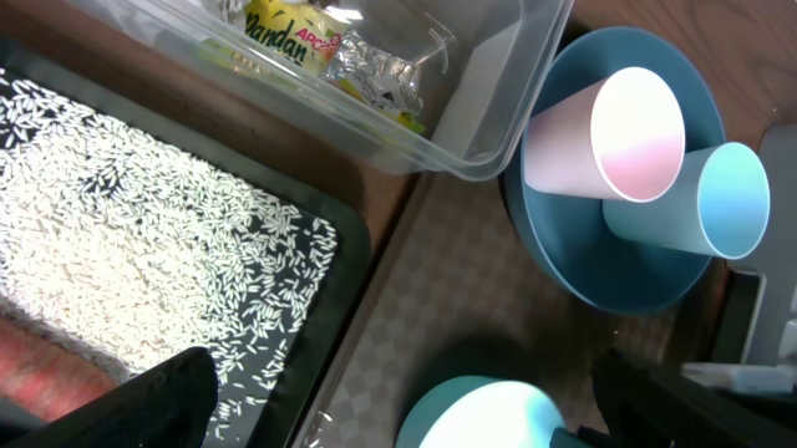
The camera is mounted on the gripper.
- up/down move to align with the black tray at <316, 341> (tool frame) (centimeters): 10.1 down
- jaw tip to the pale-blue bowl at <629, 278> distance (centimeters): 28.3
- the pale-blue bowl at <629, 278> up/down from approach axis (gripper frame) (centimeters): 10.3 down
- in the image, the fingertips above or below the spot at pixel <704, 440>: above
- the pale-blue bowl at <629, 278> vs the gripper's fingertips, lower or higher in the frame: higher
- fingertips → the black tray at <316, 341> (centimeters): 16.6
